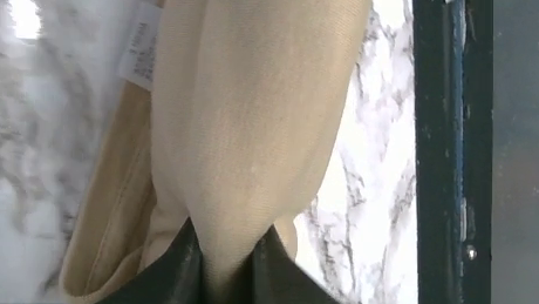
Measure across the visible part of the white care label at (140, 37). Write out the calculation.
True size ≈ 3.0 cm
Edge pixels: (135, 84), (145, 2)
Apparent size = √((145 − 135)² + (84 − 2)²) = 83 px
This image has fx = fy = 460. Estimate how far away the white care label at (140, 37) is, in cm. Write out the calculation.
Distance from the camera = focal length × true size ÷ apparent size = 460 × 3.0 ÷ 83 = 16.6 cm
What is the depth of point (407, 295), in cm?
31.7
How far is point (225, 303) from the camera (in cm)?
11.1
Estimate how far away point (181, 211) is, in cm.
13.2
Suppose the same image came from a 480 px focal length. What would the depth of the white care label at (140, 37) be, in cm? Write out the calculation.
Distance from the camera = focal length × true size ÷ apparent size = 480 × 3.0 ÷ 83 = 17.3 cm
